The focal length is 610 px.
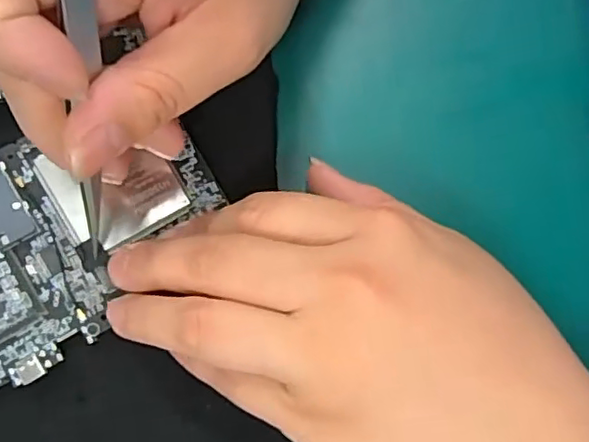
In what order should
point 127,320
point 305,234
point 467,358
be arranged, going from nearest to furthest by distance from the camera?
point 467,358
point 305,234
point 127,320

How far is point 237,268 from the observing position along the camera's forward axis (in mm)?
169

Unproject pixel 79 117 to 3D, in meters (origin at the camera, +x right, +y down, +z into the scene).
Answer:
(-0.054, -0.026, 0.153)

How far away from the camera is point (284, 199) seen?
0.609 feet

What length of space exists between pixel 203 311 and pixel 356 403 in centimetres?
4.9

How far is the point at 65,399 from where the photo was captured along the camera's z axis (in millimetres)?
202

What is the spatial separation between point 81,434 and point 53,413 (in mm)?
12

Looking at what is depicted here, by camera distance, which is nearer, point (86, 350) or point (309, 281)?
point (309, 281)

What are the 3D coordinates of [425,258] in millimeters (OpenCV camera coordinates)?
(35, 10, 165)

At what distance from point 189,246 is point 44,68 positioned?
6.4 cm

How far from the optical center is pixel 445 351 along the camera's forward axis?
0.501ft

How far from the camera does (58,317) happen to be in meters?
0.204

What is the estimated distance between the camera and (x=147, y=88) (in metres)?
0.161

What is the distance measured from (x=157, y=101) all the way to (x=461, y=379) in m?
0.107

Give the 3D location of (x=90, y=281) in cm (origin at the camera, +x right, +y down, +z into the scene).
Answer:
(-7.1, 2.1, 20.8)

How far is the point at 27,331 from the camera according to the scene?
20.1cm

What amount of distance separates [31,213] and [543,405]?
0.560ft

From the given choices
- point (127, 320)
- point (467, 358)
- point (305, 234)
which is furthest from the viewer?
point (127, 320)

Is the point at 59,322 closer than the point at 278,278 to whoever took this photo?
No

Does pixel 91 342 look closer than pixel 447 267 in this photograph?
No

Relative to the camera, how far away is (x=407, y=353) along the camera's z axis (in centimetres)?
15.3

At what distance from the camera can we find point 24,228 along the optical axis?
205 millimetres

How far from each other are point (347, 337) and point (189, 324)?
1.77 inches
